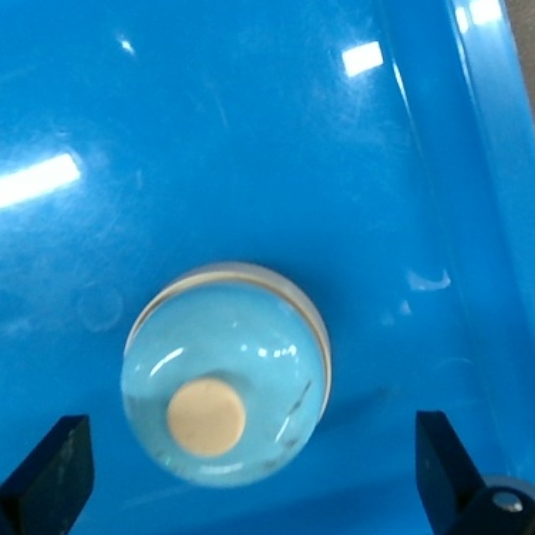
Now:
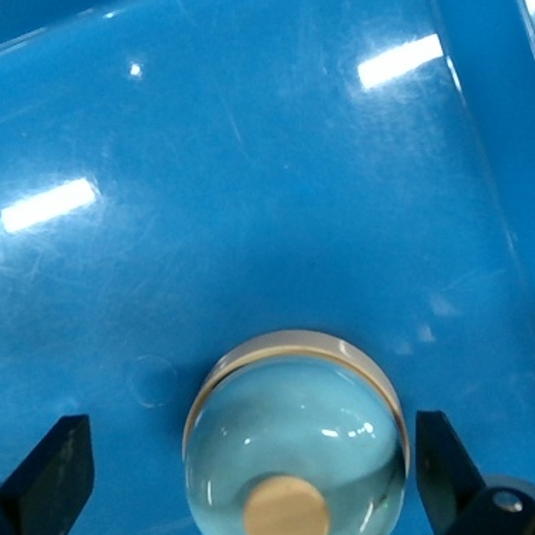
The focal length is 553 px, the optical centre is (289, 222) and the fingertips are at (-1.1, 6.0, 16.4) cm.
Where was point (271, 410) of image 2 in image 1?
[203, 326]
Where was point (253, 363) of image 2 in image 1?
[194, 286]
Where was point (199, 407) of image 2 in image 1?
[140, 323]
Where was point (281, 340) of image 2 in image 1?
[223, 268]
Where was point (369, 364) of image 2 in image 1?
[310, 308]
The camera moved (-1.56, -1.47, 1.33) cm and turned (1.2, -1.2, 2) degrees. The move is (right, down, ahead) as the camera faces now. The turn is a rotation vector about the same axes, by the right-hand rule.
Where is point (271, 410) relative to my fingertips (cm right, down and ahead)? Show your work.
In image 1: (203, 326)
Lens distortion: small
With the camera's turn undone = (203, 326) rotated by (-1.2, 1.2, -2) degrees = (218, 340)
Disparity in y = 340 - 410 = -70 px
Pixels from centre = 340 - 222 = 118 px
Depth = (focal length · move down - pixels from centre · move ahead) / disparity = (553 · (-1.47) - 118 · 1.33) / (-70) = (-812.91 - 156.94) / (-70) = -969.85 / (-70) = 13.9 cm
Right of the camera = (x - centre x) · depth / focal length = (271 - 289) · 13.9 / 553 = -0.5 cm
Down from the camera = (y - centre y) · depth / focal length = (410 - 222) · 13.9 / 553 = 4.7 cm
Offset = (right, down, depth) - fingertips = (-0.5, 4.7, 13.9) - (-1.1, 6.0, 16.4) = (0.6, -1.3, -2.5) cm
Between the fingers? maybe
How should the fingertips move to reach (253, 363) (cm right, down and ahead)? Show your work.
In image 1: (194, 286)
Lens distortion: small
With the camera's turn undone = (194, 286) rotated by (-1.2, 1.2, -2) degrees = (208, 301)
Disparity in y = 301 - 363 = -62 px
Pixels from centre = 301 - 222 = 79 px
Depth = (focal length · move down - pixels from centre · move ahead) / disparity = (553 · (-1.47) - 79 · 1.33) / (-62) = (-812.91 - 105.07) / (-62) = -917.98 / (-62) = 14.8 cm
Right of the camera = (x - centre x) · depth / focal length = (253 - 289) · 14.8 / 553 = -1.0 cm
Down from the camera = (y - centre y) · depth / focal length = (363 - 222) · 14.8 / 553 = 3.8 cm
Offset = (right, down, depth) - fingertips = (-1.0, 3.8, 14.8) - (-1.1, 6.0, 16.4) = (0.1, -2.2, -1.6) cm
Between the fingers? no
